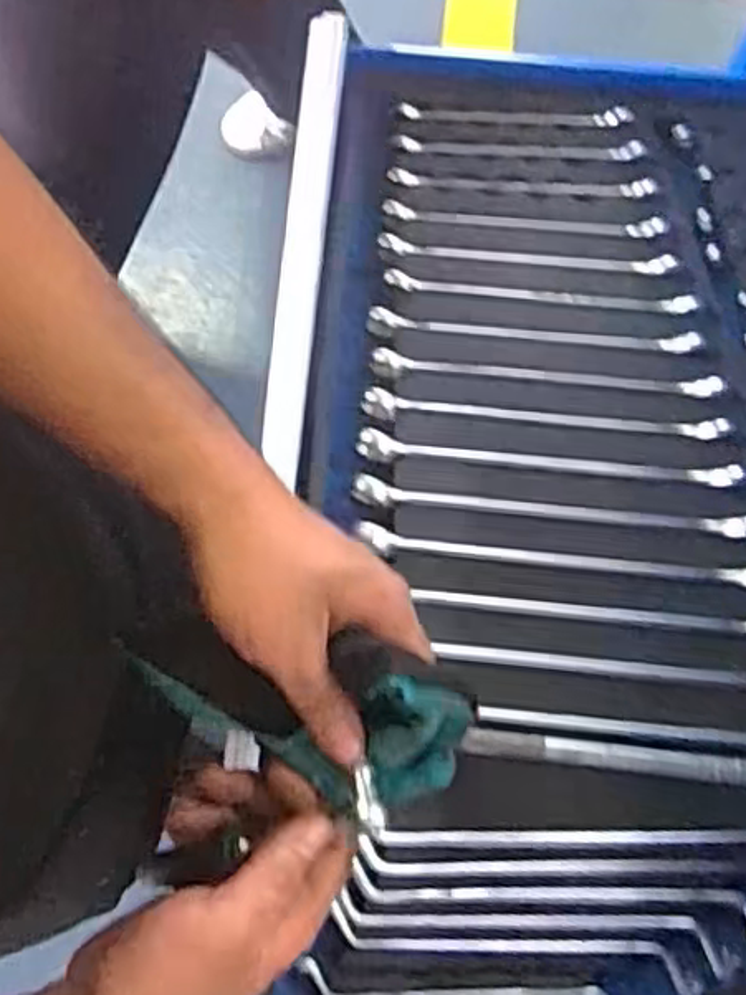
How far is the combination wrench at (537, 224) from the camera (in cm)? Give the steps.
Opposite edges: (384, 211), (669, 230)
True span across the view ≈ 17.7 cm
Span in pixels = √((669 − 384)² + (230 − 211)²) = 286 px
Focal length ≈ 980 px
Depth = focal length × true span ÷ span in pixels = 980 × 17.7 ÷ 286 = 60.7 cm
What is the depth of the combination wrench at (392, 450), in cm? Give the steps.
Opposite edges: (357, 443), (738, 482)
True span across the view ≈ 22.5 cm
Span in pixels = √((738 − 357)² + (482 − 443)²) = 383 px
Depth = focal length × true span ÷ span in pixels = 980 × 22.5 ÷ 383 = 57.6 cm
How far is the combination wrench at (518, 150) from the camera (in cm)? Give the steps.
Opposite edges: (398, 147), (644, 152)
True span across the view ≈ 15.5 cm
Span in pixels = √((644 − 398)² + (152 − 147)²) = 246 px
Depth = focal length × true span ÷ span in pixels = 980 × 15.5 ÷ 246 = 61.7 cm
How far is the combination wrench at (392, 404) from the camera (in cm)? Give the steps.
Opposite edges: (363, 402), (728, 435)
True span across the view ≈ 21.8 cm
Span in pixels = √((728 − 363)² + (435 − 402)²) = 366 px
Depth = focal length × true span ÷ span in pixels = 980 × 21.8 ÷ 366 = 58.4 cm
